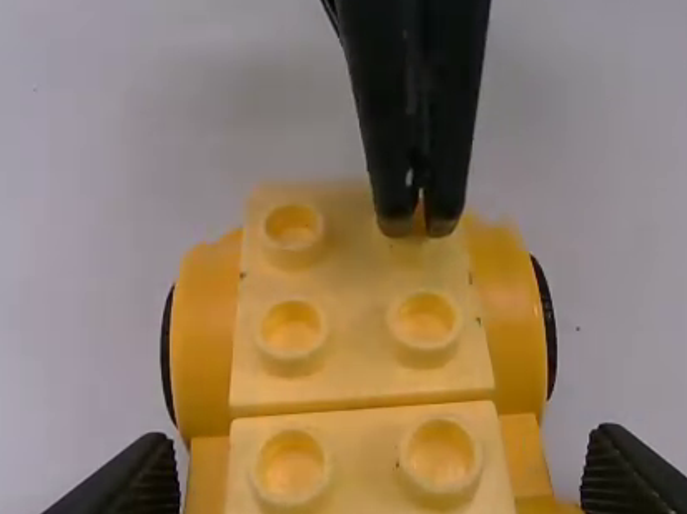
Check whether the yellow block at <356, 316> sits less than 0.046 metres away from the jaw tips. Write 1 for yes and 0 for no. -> 1
